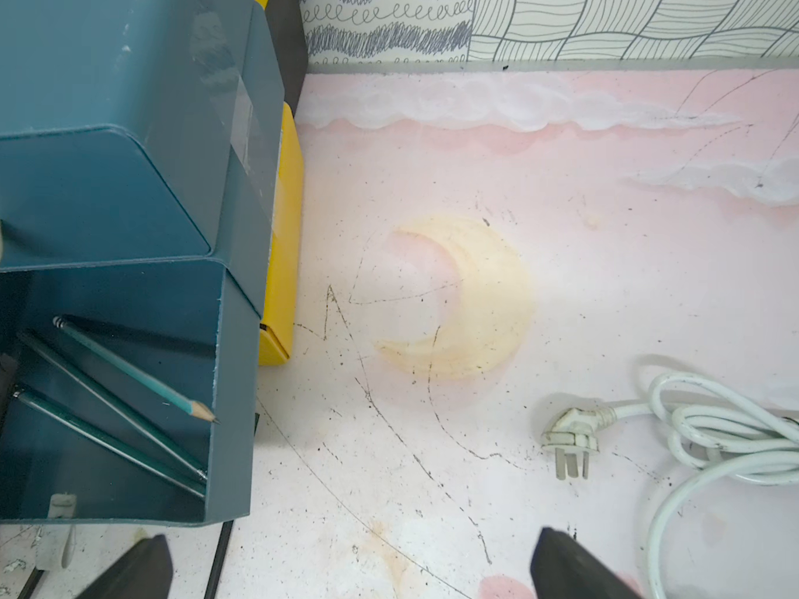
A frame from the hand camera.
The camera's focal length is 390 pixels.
Input: From the jaws, how far left or right is the top drawer at 39,108?
Output: Left: 10.8 cm
Input: What's the fingertip-to-target distance if the target is the yellow lowest drawer at 276,324?
Output: 21.1 cm
Input: What is the depth gap between the gripper fingertips and the top drawer at 39,108, along the approach direction only?
Output: 9.1 cm
Input: Looking through the gripper camera, what's the vertical distance between the gripper's aim line and the top drawer at 39,108?
Output: Up: 9.2 cm
